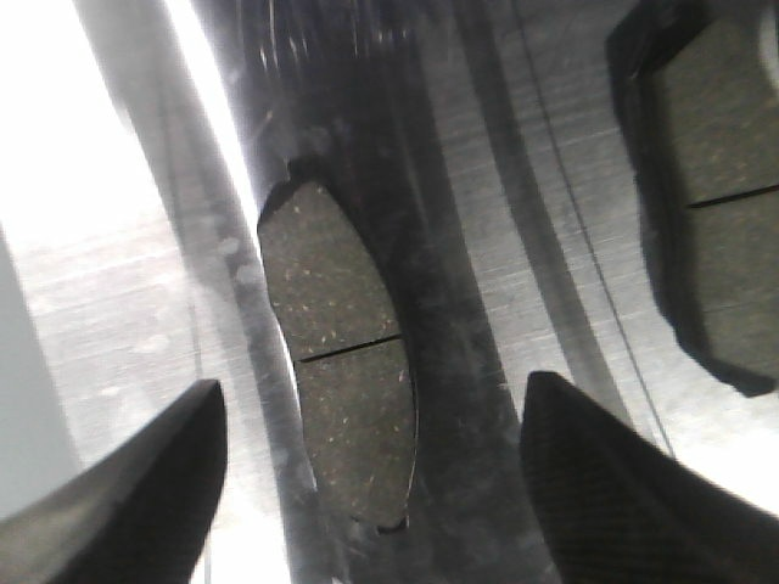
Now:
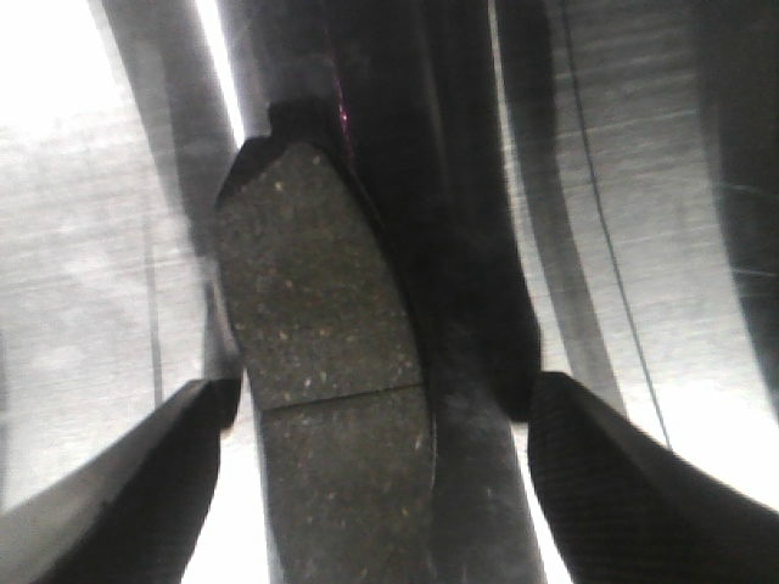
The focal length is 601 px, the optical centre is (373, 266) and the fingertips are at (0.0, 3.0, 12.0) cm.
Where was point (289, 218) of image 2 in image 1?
[304, 229]
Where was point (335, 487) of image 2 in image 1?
[347, 413]
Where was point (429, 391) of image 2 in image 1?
[405, 339]
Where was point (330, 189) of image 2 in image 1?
[329, 208]
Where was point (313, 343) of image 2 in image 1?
[325, 311]
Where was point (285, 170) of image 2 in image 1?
[300, 199]
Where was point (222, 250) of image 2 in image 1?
[262, 253]
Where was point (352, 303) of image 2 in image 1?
[349, 282]
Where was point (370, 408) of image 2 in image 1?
[366, 354]
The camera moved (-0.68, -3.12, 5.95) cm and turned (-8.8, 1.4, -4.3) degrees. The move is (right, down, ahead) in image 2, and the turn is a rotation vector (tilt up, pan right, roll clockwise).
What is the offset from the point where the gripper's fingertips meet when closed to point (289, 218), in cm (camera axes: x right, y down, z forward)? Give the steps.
Match in image 1: (304, 229)
Lens distortion: small
Corrected for the turn = (304, 229) rotated by (8.8, -1.4, 4.3) degrees = (294, 129)
Parallax in y = 129 − 218 = -89 px
Pixels from centre = 129 − 266 = -137 px
Depth = (focal length × move down − pixels from centre × move ahead) ÷ parallax = (601 × (-3.12) − (-137) × 5.95) ÷ (-89) = (-1875.12 − (-815.15)) ÷ (-89) = -1059.97 ÷ (-89) = 11.9 cm
Right of the camera = (x − centre x) × depth ÷ focal length = (289 − 373) × 11.9 ÷ 601 = -1.7 cm
Down from the camera = (y − centre y) × depth ÷ focal length = (218 − 266) × 11.9 ÷ 601 = -1.0 cm
Offset = (right, down, depth) − fingertips = (-1.7, -1.0, 11.9) − (0.0, 3.0, 12.0) = (-1.7, -4.0, -0.1) cm
Would closing now pinch that exact spot? no
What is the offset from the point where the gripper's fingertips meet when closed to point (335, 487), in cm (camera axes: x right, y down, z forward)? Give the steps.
Match in image 1: (347, 413)
Lens distortion: small
Corrected for the turn = (347, 413) rotated by (8.8, -1.4, 4.3) degrees = (326, 315)
Parallax in y = 315 − 487 = -172 px
Pixels from centre = 315 − 266 = 49 px
Depth = (focal length × move down − pixels from centre × move ahead) ÷ parallax = (601 × (-3.12) − 49 × 5.95) ÷ (-172) = (-1875.12 − 291.55) ÷ (-172) = -2166.67 ÷ (-172) = 12.6 cm
Right of the camera = (x − centre x) × depth ÷ focal length = (335 − 373) × 12.6 ÷ 601 = -0.8 cm
Down from the camera = (y − centre y) × depth ÷ focal length = (487 − 266) × 12.6 ÷ 601 = 4.6 cm
Offset = (right, down, depth) − fingertips = (-0.8, 4.6, 12.6) − (0.0, 3.0, 12.0) = (-0.8, 1.6, 0.6) cm
Would closing now pinch that exact spot? maybe
